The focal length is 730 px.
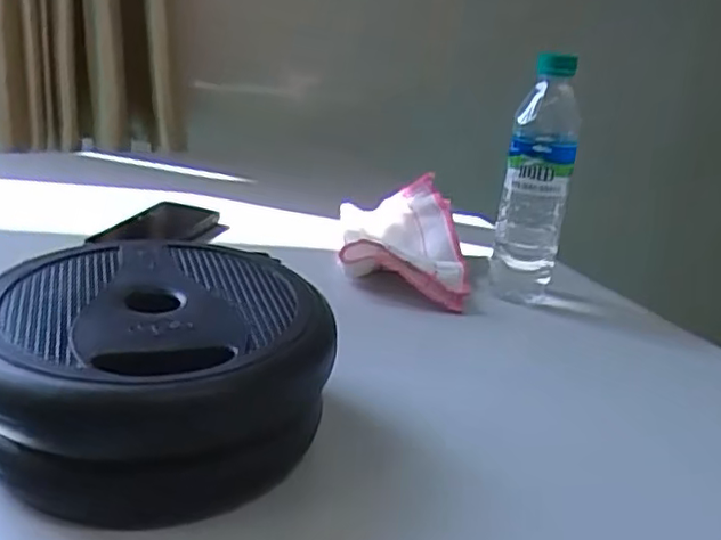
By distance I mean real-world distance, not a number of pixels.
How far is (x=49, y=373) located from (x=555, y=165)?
17.83 inches

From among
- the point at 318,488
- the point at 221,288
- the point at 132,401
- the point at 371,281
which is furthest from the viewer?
the point at 371,281

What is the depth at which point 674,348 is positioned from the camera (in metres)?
0.614

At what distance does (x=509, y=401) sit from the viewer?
55.0 cm

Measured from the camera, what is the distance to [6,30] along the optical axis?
3.481 ft

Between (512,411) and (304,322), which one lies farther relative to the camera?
(512,411)

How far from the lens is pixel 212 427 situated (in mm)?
360

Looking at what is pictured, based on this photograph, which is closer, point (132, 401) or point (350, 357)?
point (132, 401)

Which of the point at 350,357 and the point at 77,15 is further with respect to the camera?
the point at 77,15

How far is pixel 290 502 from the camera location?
388 mm

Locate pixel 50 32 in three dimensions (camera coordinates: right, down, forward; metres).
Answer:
(-0.468, -0.359, 1.101)

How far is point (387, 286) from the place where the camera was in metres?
0.679

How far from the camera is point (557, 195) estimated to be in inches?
25.63

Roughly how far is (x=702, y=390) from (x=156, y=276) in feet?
1.395

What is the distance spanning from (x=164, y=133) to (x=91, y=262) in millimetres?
873

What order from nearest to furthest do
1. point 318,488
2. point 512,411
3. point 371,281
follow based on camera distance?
point 318,488 < point 512,411 < point 371,281

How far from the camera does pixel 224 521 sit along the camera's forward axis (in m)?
0.373

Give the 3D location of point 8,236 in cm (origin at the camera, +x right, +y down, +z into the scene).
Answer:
(-33.9, -3.2, 70.2)

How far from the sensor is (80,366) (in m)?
0.347

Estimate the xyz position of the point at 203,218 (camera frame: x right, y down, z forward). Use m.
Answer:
(-0.170, -0.056, 0.791)

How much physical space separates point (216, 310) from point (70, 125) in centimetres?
90.8

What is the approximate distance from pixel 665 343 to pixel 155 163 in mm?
681

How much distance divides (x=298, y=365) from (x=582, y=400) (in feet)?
0.889
